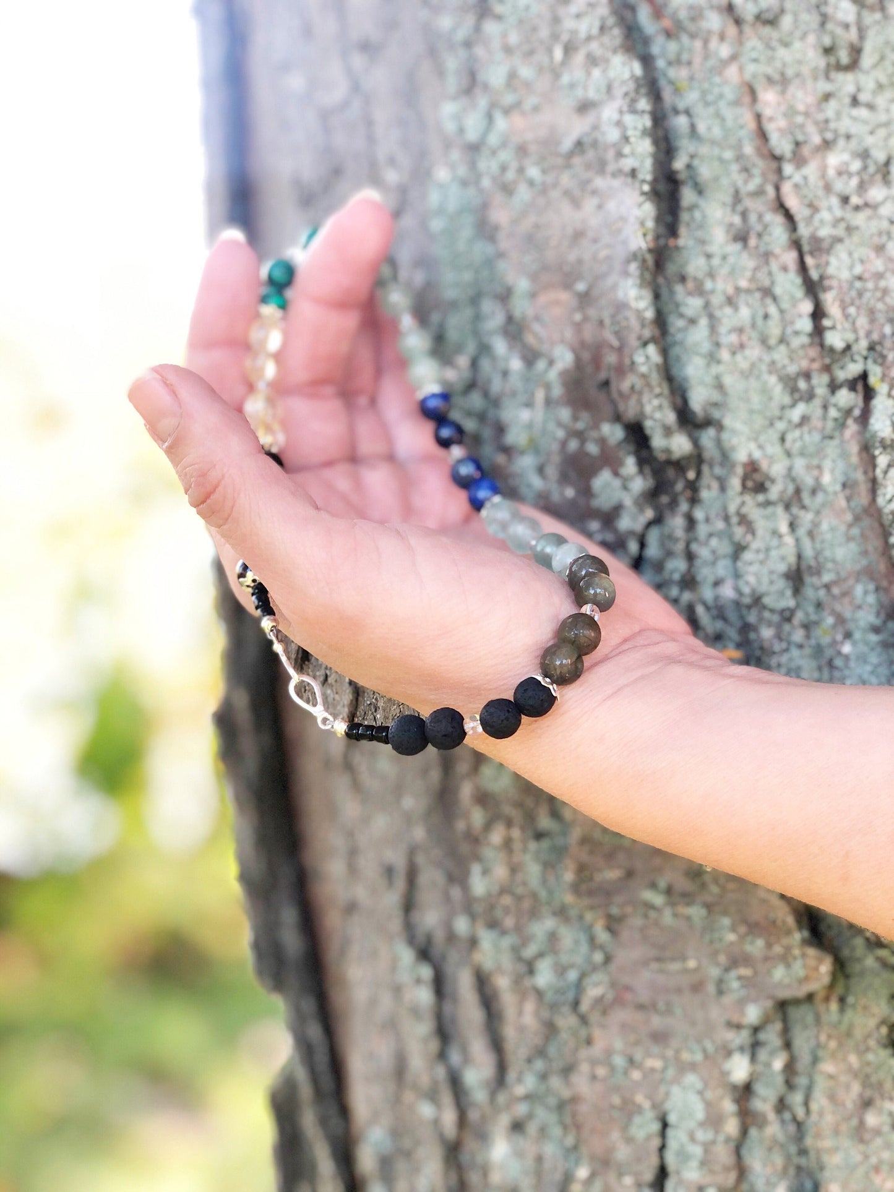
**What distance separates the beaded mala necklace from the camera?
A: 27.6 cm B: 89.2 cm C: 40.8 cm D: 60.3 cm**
C

